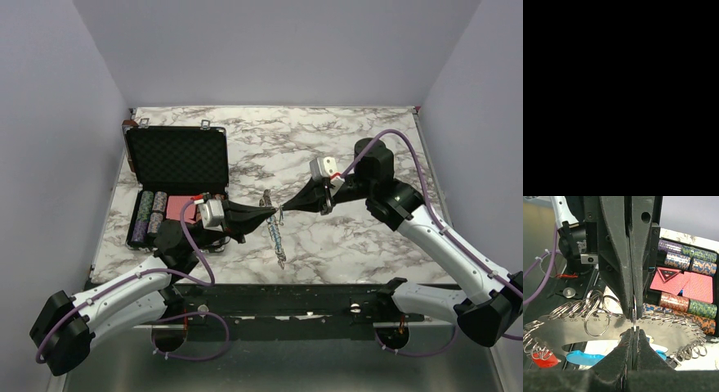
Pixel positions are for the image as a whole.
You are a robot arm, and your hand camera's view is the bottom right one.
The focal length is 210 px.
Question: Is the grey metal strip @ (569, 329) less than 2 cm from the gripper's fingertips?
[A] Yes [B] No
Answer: B

